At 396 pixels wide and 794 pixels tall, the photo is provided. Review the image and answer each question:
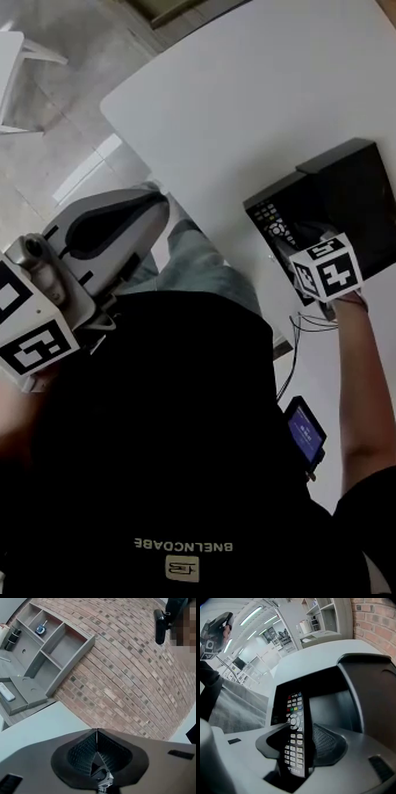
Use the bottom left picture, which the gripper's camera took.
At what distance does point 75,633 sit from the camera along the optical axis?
475 mm

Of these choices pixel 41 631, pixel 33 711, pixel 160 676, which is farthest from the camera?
pixel 160 676

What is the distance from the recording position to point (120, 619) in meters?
0.526

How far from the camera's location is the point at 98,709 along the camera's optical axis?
674 millimetres

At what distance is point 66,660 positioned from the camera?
1.899 ft

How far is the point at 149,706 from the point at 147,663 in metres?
0.388

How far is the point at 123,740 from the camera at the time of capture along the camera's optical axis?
76 mm

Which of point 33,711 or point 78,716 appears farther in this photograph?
point 78,716

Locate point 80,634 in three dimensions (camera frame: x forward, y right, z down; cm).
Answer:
(44.7, -11.7, -41.4)

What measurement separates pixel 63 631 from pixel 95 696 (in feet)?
1.922

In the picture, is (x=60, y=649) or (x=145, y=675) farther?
(x=145, y=675)

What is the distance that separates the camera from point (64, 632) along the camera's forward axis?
1.640 feet

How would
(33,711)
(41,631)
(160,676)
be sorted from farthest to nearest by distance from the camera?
(160,676) > (41,631) > (33,711)

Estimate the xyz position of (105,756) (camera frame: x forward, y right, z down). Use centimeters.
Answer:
(9.3, 0.9, 8.1)

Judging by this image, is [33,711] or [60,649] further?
[60,649]

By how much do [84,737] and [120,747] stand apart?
4.0cm

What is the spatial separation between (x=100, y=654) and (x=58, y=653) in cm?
34.2

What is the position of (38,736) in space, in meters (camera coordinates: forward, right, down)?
(0.296, -0.265, 0.187)

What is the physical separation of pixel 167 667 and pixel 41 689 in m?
1.117

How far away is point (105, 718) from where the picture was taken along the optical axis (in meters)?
0.689

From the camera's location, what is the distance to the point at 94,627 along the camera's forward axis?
0.545m

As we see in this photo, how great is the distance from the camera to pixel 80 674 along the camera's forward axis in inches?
24.38

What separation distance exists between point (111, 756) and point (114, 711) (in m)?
0.614
